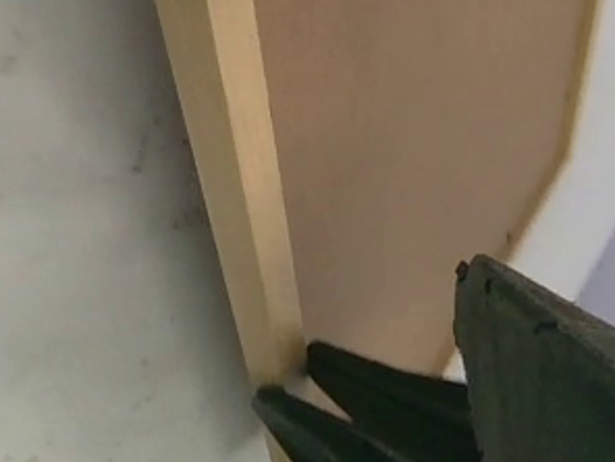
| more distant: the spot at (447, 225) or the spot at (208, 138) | spot at (447, 225) |
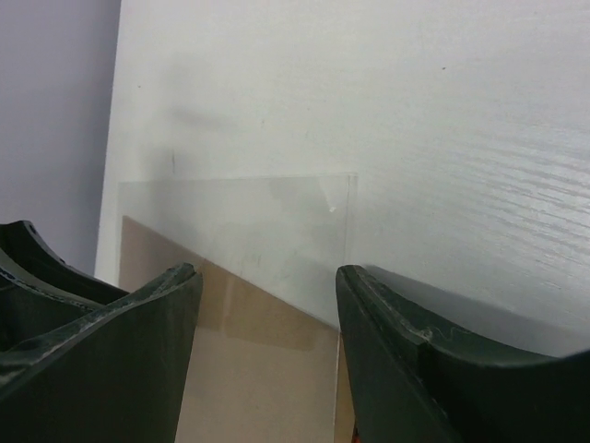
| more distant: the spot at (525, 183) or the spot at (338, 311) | spot at (338, 311) |
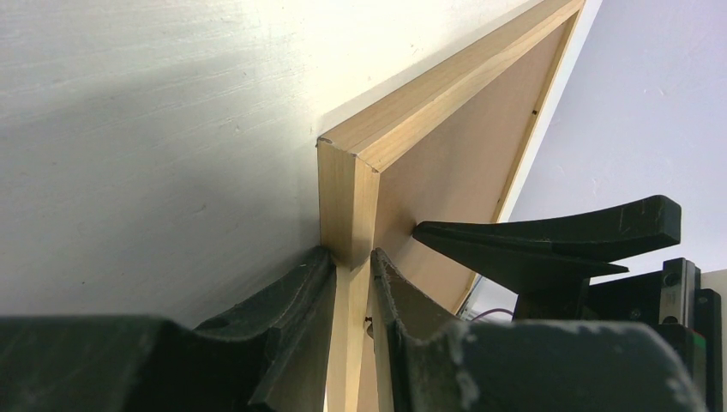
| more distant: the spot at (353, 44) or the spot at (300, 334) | spot at (353, 44) |
